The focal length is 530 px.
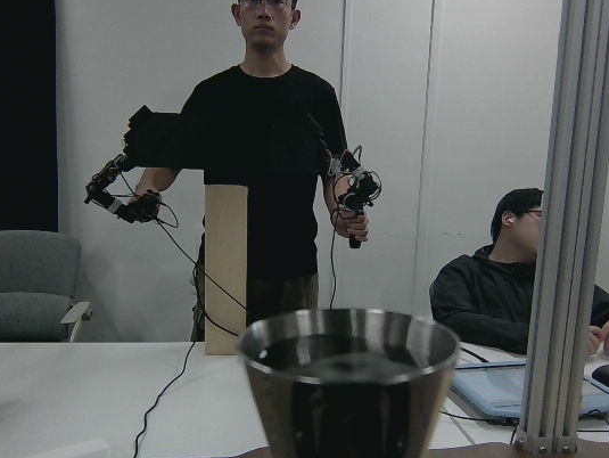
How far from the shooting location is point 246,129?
116.5cm

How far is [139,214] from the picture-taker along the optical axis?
1.372 metres

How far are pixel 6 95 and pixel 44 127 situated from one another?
0.189m

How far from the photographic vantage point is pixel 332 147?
1.655 m

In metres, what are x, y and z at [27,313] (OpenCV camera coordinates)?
(-1.070, 0.328, 2.034)

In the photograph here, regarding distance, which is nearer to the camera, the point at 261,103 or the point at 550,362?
the point at 550,362

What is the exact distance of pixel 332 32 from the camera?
2.483m

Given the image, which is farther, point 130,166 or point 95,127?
point 95,127

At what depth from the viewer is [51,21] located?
2187mm

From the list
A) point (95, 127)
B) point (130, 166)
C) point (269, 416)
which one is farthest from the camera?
point (95, 127)

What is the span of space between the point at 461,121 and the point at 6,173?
2076mm

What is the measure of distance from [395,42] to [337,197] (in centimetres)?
146.2

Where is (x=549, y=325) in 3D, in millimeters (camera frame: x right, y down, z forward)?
(289, 114, 623)

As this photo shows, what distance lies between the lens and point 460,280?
156.6 cm

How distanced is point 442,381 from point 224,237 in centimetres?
99.3

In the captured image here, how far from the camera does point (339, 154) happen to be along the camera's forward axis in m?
1.666

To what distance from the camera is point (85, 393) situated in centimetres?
99.6

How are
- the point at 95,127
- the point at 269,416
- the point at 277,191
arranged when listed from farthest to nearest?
the point at 95,127, the point at 277,191, the point at 269,416

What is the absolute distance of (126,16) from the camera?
232.9 cm

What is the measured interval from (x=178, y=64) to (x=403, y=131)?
109.6 cm

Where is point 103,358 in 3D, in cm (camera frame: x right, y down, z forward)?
(-44.9, 28.8, 117.1)

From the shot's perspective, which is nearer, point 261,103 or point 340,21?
point 261,103

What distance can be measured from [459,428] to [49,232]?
1.808 m
